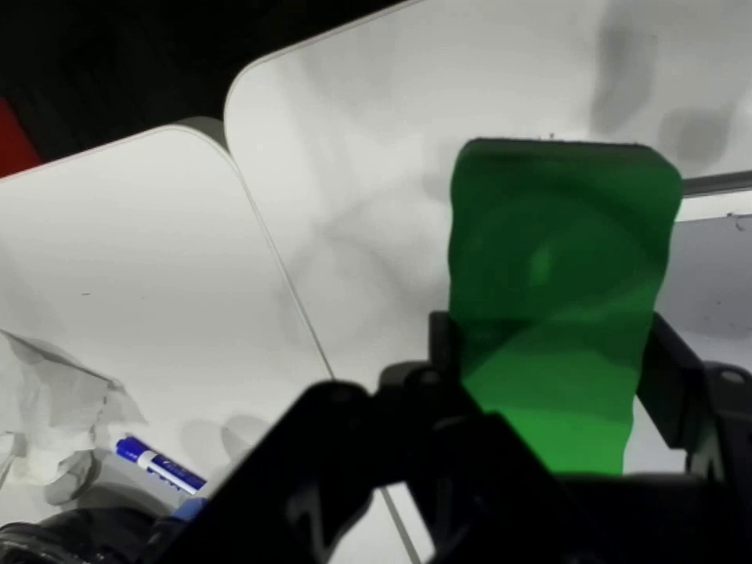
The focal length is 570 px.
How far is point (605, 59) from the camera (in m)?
0.26
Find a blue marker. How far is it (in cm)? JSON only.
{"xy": [135, 451], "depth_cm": 55.6}
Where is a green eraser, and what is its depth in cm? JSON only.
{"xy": [566, 206], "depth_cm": 14.2}
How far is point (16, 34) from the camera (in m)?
1.37
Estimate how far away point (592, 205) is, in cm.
14.1
